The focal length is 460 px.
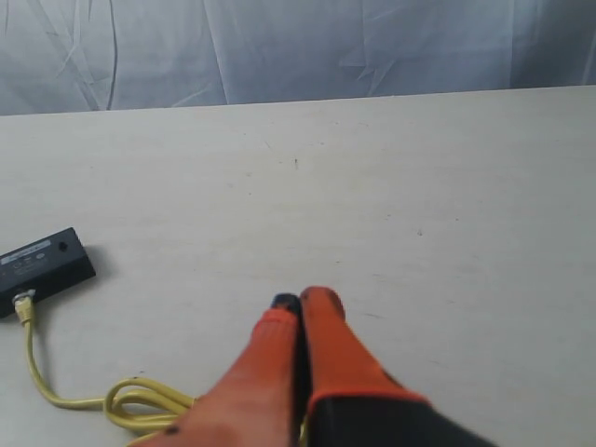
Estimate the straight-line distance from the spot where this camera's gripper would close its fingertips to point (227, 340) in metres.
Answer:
0.230

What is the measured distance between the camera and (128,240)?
0.443 m

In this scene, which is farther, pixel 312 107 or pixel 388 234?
pixel 312 107

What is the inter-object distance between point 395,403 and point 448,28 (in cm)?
74.5

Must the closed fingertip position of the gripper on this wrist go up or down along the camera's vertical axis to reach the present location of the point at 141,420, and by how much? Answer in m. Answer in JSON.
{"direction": "down", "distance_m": 0.098}

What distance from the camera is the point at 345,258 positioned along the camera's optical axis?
39.2 cm

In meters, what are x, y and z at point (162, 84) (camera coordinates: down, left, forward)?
(-0.215, 0.241, 0.827)

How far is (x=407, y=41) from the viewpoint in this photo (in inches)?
28.84

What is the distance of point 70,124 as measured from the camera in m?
0.691

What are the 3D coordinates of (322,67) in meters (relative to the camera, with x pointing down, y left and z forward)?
(-0.229, -0.043, 0.771)

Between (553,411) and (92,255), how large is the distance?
382mm

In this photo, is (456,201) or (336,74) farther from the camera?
(336,74)

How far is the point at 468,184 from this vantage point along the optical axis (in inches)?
18.22

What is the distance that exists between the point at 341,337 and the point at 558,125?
556mm

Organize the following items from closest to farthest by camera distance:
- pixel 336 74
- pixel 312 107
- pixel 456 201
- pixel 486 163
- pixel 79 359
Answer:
pixel 79 359, pixel 456 201, pixel 486 163, pixel 312 107, pixel 336 74

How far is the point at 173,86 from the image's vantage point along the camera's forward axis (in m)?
0.826

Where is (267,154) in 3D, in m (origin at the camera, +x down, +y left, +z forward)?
(-0.061, 0.035, 0.556)

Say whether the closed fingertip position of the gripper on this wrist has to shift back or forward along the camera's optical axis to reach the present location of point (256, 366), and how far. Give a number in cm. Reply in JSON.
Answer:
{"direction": "back", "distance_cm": 3.8}

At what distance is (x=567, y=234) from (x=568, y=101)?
0.283 meters

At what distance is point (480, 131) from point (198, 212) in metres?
0.342

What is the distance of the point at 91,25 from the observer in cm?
78.0

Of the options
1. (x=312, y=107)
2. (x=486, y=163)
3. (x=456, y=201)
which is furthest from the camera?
(x=312, y=107)

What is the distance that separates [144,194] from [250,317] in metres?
0.228

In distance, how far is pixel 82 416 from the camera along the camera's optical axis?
0.296m

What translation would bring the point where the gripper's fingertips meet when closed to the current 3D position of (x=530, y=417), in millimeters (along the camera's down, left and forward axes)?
(90, -134, 148)

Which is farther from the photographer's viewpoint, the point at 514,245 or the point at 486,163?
the point at 486,163

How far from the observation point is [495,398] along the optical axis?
280mm
